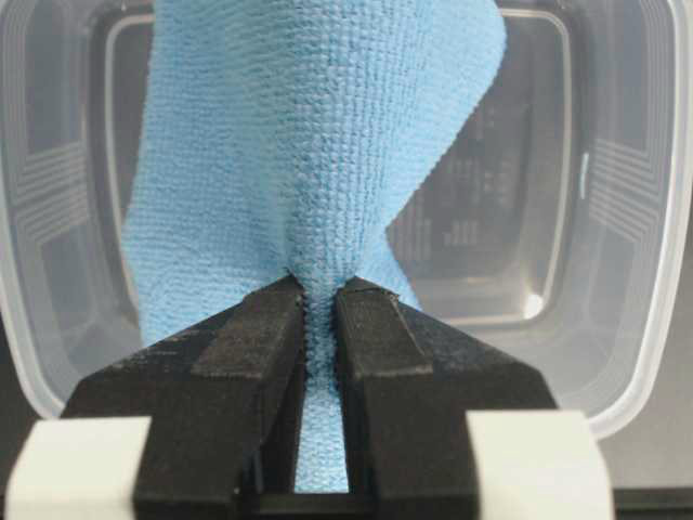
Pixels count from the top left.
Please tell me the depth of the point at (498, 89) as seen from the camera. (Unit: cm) 24.7
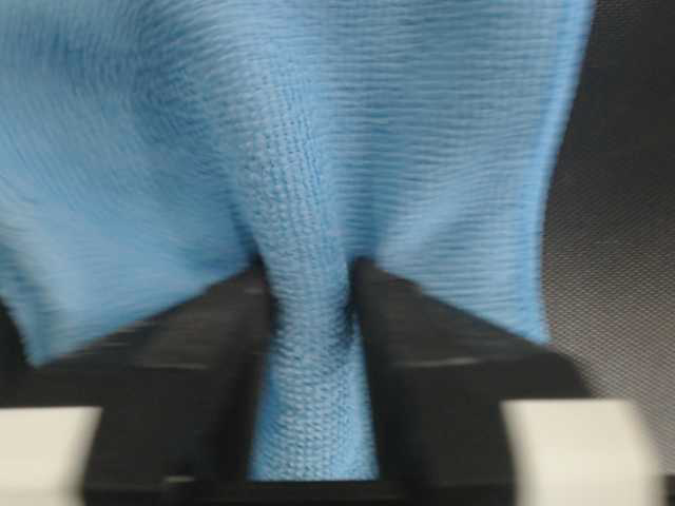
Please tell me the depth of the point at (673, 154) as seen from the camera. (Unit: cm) 16.0
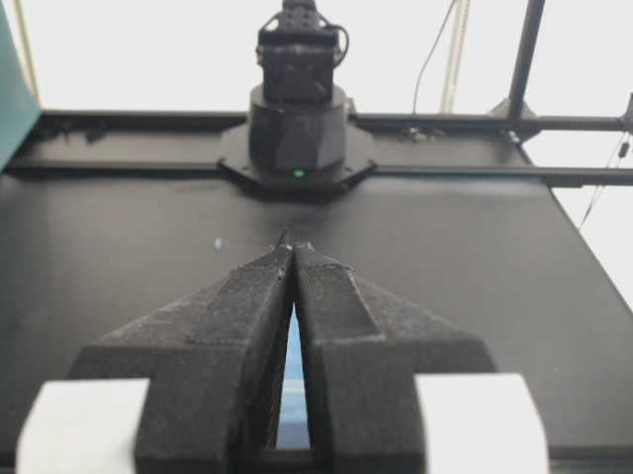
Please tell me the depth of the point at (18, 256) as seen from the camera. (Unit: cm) 66.3
